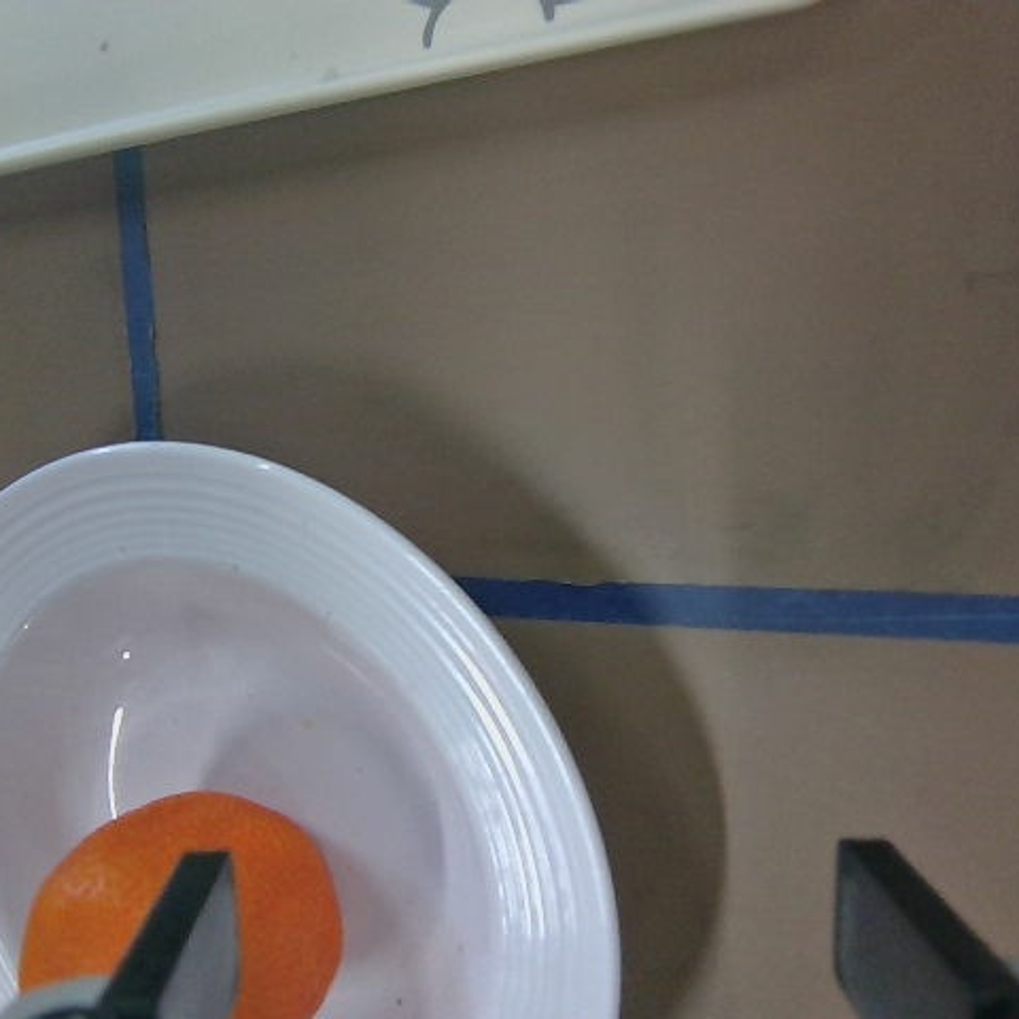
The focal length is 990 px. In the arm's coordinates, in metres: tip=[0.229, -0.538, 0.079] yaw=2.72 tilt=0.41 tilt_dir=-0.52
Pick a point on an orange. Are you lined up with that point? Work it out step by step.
Orange: pixel (92, 907)
Where the gripper would land: (643, 729)
Error right in the image ~ -0.111 m
Error up in the image ~ -0.034 m
Image right, in the arm's axes = (cos(yaw), sin(yaw)) = (cos(2.72), sin(2.72)) = (-0.912, 0.409)
Image up, in the arm's axes = (-sin(yaw), cos(yaw)) = (-0.409, -0.912)
Move = error right * image right + error up * image up = -0.111 * (-0.912, 0.409) + (-0.034) * (-0.409, -0.912) = (0.115, -0.014) m
New position = tip + move = (0.229, -0.538) + (0.115, -0.014) = (0.344, -0.552) m
Distance to move = sqrt(0.115**2 + (-0.014)**2) = 0.116 m
Lined up (within 0.02 m)? 0.116 >= 0.02, so no
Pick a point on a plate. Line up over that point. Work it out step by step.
Plate: pixel (162, 616)
Where the gripper would land: (643, 729)
Error right in the image ~ -0.124 m
Error up in the image ~ 0.023 m
Image right, in the arm's axes = (cos(yaw), sin(yaw)) = (cos(2.72), sin(2.72)) = (-0.912, 0.409)
Image up, in the arm's axes = (-sin(yaw), cos(yaw)) = (-0.409, -0.912)
Move = error right * image right + error up * image up = -0.124 * (-0.912, 0.409) + 0.023 * (-0.409, -0.912) = (0.104, -0.072) m
New position = tip + move = (0.229, -0.538) + (0.104, -0.072) = (0.333, -0.610) m
Distance to move = sqrt(0.104**2 + (-0.072)**2) = 0.126 m
Already lined up (within 0.02 m)? 0.126 >= 0.02, so no
